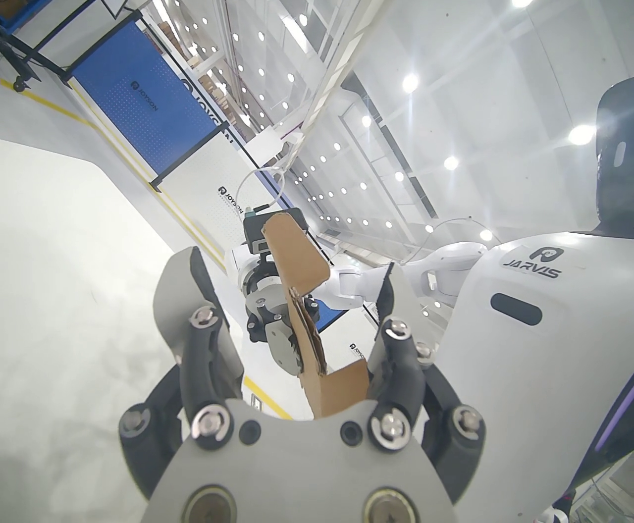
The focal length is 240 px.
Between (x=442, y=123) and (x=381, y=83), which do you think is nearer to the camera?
(x=442, y=123)

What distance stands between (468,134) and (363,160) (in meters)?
2.576

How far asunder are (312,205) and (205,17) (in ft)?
18.012

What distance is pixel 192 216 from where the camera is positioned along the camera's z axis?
9.813ft

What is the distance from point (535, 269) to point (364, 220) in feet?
25.435

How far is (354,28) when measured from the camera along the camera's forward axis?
139.17 inches

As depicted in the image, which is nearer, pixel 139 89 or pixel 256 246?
pixel 256 246

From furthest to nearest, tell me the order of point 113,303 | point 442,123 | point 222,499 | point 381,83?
1. point 381,83
2. point 442,123
3. point 113,303
4. point 222,499

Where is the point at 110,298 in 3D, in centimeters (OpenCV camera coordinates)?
(-29.2, 5.0, 34.7)

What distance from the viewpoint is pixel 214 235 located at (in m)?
3.096

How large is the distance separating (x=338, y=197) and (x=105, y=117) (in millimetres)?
6106

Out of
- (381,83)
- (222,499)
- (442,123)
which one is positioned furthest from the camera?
(381,83)

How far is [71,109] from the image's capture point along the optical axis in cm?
218.7

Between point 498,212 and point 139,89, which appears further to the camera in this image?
point 498,212

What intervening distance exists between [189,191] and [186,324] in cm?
329.6

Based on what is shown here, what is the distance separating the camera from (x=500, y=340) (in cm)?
29.2

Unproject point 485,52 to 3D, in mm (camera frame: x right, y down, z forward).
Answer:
(2419, -2836, 2850)

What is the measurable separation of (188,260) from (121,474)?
0.260m

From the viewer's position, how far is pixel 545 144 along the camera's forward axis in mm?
3034

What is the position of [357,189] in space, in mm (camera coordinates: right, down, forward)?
(1617, -2268, 6981)

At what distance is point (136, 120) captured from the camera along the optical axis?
2631 mm

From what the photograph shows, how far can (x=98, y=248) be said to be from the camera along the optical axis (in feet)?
1.298

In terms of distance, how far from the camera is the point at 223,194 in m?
2.990
